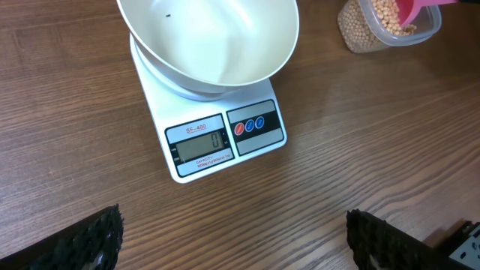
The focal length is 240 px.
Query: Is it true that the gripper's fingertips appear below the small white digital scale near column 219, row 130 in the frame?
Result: Yes.
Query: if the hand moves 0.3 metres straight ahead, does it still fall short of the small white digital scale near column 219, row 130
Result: No.
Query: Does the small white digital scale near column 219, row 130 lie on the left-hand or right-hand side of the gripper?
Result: left
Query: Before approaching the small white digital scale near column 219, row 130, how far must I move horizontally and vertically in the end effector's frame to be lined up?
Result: 0.024 metres left; 0.046 metres down.
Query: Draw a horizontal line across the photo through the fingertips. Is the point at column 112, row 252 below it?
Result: Yes.
